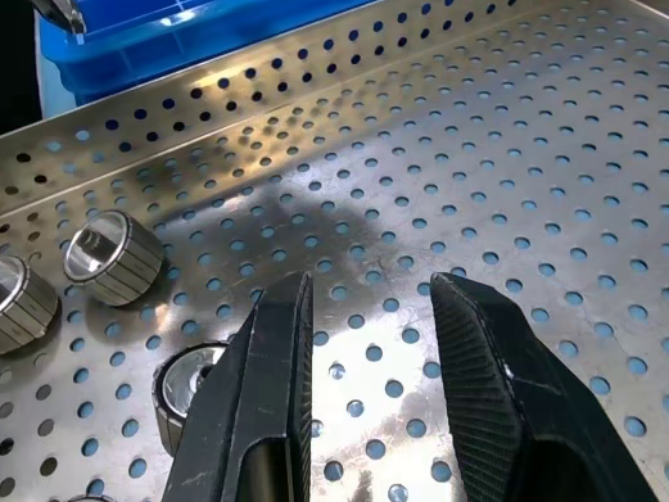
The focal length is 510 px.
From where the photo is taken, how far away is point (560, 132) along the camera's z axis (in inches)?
9.37

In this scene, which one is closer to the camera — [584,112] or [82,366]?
[82,366]

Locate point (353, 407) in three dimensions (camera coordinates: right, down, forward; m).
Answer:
(0.006, 0.053, 0.171)

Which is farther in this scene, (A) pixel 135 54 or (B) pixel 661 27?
(B) pixel 661 27

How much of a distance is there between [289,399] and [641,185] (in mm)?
208

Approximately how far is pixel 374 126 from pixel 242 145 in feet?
0.23

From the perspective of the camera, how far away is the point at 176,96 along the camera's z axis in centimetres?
24.5

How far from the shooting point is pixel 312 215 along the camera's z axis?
0.23m

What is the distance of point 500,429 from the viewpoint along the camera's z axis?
6.8 centimetres

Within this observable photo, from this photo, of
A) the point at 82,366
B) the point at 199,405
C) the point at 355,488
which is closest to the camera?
the point at 199,405

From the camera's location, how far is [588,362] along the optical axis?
0.17 m

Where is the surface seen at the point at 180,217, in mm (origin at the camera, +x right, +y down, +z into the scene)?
(-72, -16, 234)

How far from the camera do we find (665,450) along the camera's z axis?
0.15m

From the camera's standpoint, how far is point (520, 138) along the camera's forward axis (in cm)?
23.9

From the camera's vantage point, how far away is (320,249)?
0.700ft

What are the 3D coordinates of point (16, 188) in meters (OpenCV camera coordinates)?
(-0.156, -0.031, 0.239)

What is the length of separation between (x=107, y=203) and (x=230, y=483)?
0.22m

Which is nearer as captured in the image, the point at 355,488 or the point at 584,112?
the point at 355,488

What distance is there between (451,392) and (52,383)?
0.16m

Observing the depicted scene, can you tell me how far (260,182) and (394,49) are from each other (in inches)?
4.49

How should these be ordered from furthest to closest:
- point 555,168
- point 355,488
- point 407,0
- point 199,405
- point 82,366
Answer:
point 407,0
point 555,168
point 82,366
point 355,488
point 199,405

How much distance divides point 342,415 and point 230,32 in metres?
0.19

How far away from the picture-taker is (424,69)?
28.2 centimetres
